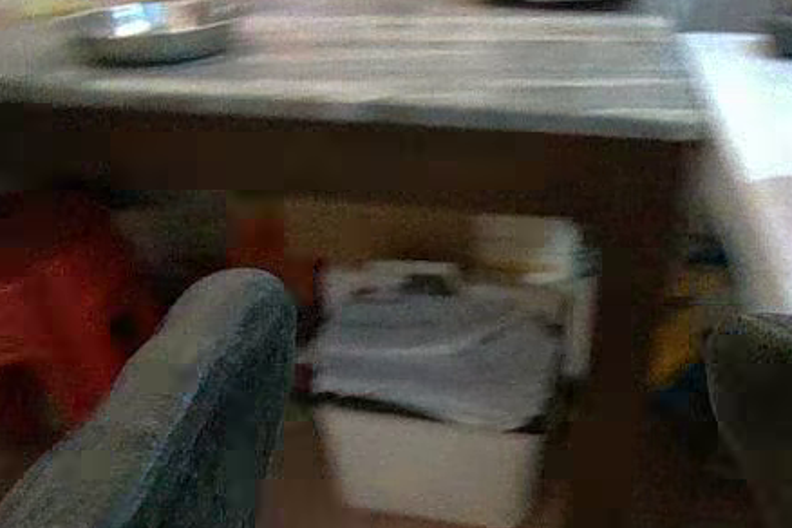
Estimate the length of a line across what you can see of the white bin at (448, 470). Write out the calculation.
True size ~ 31.1 cm
Endpoints: (327, 454), (537, 483)
Apparent size = sqrt((537 - 327)**2 + (483 - 454)**2) = 212 px
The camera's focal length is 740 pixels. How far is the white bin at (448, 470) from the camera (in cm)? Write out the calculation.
Depth = focal length * true size / apparent size = 740 * 31.1 / 212 = 108.6 cm
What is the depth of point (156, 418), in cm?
6.6
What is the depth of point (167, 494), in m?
0.061
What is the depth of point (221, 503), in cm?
7.4
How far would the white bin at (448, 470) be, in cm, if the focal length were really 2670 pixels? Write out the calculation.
Depth = focal length * true size / apparent size = 2670 * 31.1 / 212 = 391.7 cm
